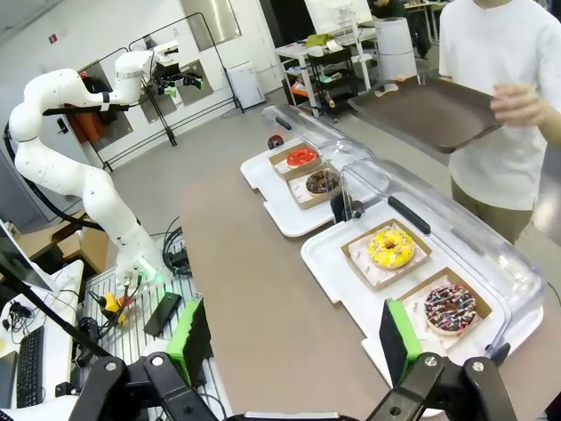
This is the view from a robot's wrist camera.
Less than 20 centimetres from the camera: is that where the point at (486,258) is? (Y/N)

N

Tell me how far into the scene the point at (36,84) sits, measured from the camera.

70 centimetres

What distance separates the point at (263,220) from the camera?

87 centimetres

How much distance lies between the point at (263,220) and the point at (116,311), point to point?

55 centimetres

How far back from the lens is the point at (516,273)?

34 centimetres

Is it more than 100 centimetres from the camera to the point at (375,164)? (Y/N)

N

